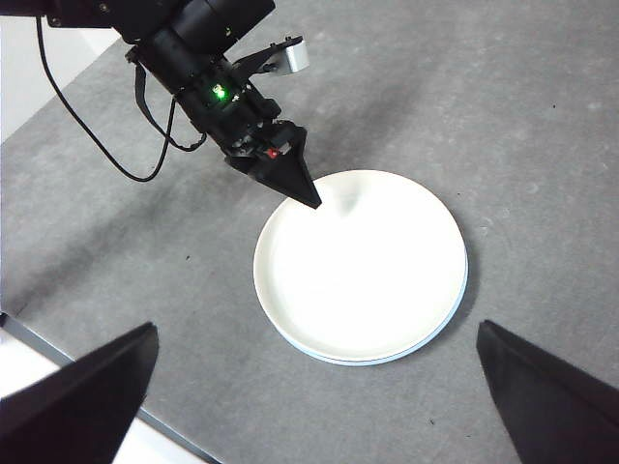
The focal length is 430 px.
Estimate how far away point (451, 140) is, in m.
0.514
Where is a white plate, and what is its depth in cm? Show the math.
Position in the image: (360, 275)
Endpoints: (273, 323), (448, 213)
Apparent size = sqrt((448 - 273)**2 + (323 - 213)**2) = 207 px
True size ~ 20.0 cm
Distance from the camera = focal length * true size / apparent size = 430 * 20.0 / 207 = 41.5 cm
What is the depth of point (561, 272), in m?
0.398
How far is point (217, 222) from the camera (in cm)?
52.3
